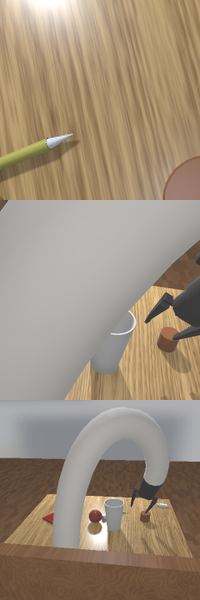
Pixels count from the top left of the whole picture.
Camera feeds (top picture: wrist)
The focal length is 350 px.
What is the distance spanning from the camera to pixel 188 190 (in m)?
0.15

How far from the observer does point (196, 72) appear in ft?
0.65

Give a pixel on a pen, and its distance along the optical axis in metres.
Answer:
(4, 162), 0.224 metres

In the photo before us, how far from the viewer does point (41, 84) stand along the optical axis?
0.23 metres

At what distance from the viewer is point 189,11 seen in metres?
0.21

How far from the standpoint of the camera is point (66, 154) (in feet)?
0.71
